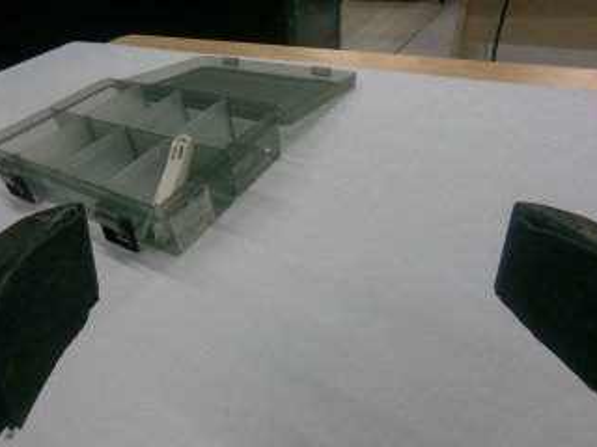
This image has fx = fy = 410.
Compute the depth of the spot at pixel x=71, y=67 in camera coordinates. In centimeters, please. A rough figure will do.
53 cm
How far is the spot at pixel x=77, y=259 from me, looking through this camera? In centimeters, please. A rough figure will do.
8 cm
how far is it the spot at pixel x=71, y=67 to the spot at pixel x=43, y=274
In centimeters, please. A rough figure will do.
58 cm
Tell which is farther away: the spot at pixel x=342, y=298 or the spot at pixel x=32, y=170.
The spot at pixel x=32, y=170
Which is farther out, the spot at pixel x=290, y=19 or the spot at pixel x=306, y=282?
The spot at pixel x=290, y=19
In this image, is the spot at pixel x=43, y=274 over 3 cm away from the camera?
Yes
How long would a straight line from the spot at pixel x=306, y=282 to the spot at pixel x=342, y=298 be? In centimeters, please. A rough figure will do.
2 cm
